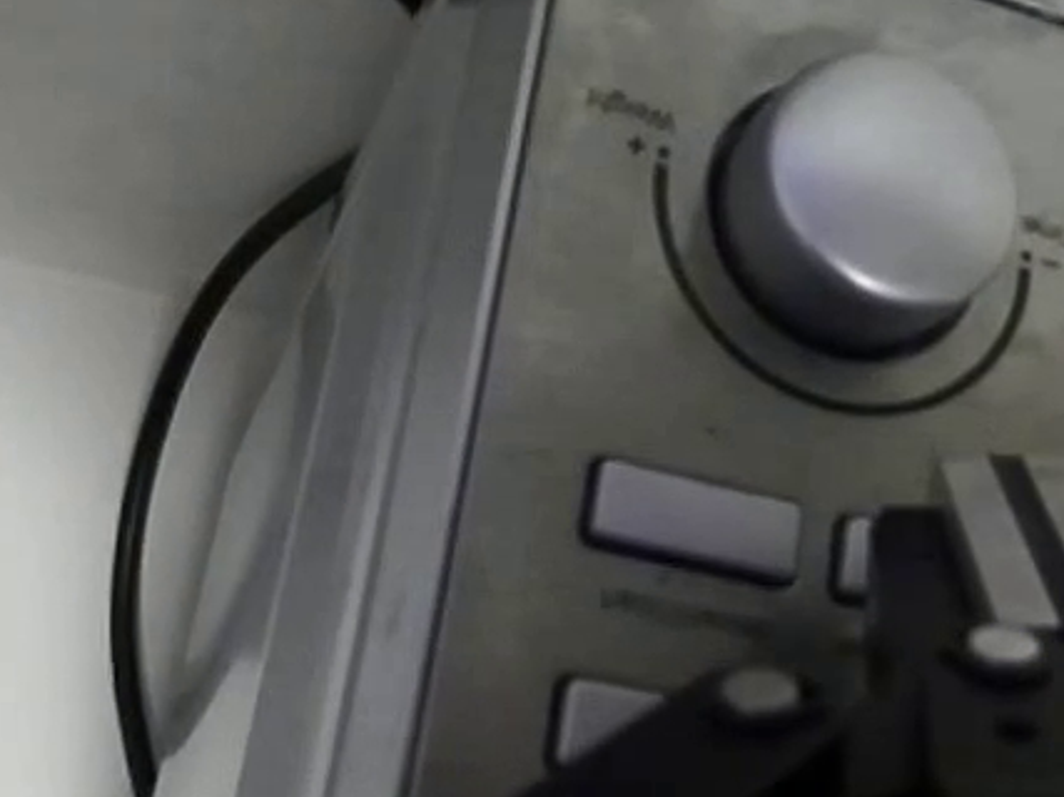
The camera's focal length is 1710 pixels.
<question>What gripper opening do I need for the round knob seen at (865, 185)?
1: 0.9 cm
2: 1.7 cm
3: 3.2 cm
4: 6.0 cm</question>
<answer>3</answer>
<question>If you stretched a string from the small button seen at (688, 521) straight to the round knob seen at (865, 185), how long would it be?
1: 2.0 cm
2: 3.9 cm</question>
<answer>2</answer>
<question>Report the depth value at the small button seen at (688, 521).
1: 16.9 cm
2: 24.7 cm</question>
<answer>1</answer>
